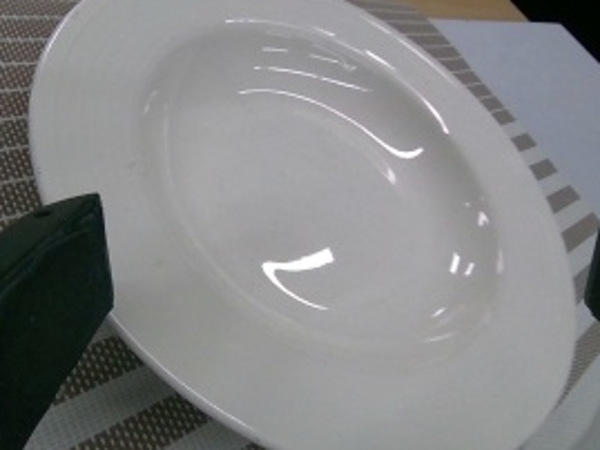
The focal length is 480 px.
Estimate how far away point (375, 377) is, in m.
0.14
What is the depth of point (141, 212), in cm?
13.4
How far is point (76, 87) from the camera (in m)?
0.14
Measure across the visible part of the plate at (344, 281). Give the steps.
Actual size ≈ 19.3 cm
Edges: (64, 24), (540, 420)
Size in the image = √((540 - 64)² + (420 - 24)²) = 619 px
